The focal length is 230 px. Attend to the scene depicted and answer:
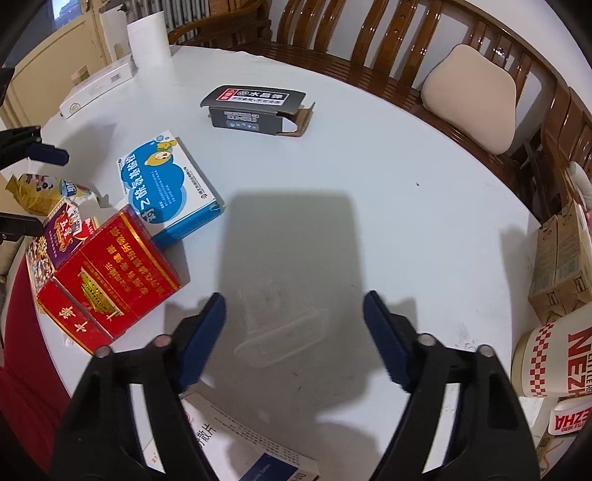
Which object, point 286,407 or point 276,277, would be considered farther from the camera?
point 276,277

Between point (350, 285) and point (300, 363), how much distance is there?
5.5 centimetres

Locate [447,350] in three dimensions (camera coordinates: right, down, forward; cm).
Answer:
(5.5, 4.1, 6.2)

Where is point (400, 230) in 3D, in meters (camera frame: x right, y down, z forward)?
(0.076, -0.005, 0.156)

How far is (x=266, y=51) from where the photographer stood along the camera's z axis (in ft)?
2.936

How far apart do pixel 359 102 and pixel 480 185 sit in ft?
0.573

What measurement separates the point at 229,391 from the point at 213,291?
6.2 cm

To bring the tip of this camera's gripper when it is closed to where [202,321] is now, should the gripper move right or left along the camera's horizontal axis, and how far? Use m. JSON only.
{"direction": "left", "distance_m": 0.040}

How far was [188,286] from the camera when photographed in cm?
12.9

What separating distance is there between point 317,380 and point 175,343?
8.1 centimetres

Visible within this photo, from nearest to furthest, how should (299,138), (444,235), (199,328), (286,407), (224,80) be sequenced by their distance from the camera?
1. (199,328)
2. (286,407)
3. (444,235)
4. (299,138)
5. (224,80)

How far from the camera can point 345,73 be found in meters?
0.765

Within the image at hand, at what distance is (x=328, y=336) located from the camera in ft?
0.397

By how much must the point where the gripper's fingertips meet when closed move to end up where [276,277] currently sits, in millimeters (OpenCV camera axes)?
(-13, -12, 7)

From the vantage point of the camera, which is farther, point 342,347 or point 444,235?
point 444,235

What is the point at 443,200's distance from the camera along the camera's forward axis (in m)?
0.173

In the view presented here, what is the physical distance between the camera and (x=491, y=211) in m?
0.173

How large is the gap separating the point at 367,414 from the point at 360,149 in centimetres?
20.7

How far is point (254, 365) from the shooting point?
0.111 meters

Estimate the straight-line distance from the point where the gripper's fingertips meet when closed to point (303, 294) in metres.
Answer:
0.005

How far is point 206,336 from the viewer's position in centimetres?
8.4

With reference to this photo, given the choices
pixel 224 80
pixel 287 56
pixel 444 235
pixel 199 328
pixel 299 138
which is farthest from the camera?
pixel 287 56

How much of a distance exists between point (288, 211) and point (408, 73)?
3.292 ft

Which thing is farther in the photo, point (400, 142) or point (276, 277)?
point (400, 142)

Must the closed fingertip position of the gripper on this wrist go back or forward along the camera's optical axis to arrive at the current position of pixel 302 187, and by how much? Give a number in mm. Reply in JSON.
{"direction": "forward", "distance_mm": 38}

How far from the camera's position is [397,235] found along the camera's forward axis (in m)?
0.153

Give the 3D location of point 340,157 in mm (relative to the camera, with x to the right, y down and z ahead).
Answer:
(38, -69, 185)
